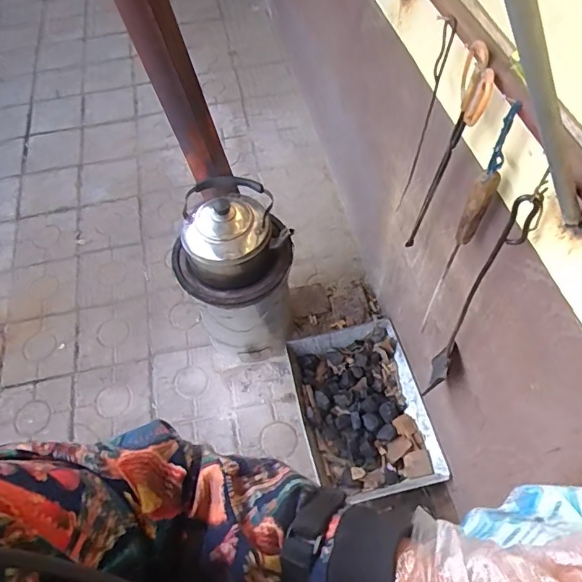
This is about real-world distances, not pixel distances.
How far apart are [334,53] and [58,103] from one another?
128.8 cm

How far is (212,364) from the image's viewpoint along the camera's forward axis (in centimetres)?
148.5

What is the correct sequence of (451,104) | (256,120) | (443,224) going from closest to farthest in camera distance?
(451,104)
(443,224)
(256,120)

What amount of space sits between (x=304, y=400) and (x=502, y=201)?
76.8cm

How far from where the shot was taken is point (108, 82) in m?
2.274

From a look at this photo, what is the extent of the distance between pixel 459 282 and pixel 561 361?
0.307 meters

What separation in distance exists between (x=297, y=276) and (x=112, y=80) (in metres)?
1.442

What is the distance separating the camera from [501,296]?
2.639 ft

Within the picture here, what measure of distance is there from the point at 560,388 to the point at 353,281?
897 mm

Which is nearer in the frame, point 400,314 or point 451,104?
point 451,104

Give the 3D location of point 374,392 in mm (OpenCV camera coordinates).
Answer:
(240, 291, 1388)

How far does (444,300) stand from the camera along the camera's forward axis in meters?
1.048

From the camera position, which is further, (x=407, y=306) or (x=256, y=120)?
(x=256, y=120)

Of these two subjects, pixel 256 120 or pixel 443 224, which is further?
pixel 256 120

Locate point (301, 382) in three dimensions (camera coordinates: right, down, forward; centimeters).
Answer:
(2.9, 26.1, 138.7)

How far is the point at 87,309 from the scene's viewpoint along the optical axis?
163.0 centimetres

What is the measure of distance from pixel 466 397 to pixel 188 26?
7.347 feet

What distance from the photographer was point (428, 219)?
1.038m

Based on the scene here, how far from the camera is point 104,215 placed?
1.863 m

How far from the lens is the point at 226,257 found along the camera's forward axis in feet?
3.490

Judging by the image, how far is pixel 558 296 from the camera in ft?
2.191

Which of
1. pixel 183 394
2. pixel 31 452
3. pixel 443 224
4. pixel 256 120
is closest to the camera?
pixel 31 452

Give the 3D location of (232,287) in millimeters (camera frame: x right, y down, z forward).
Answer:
(-137, -8, 1138)
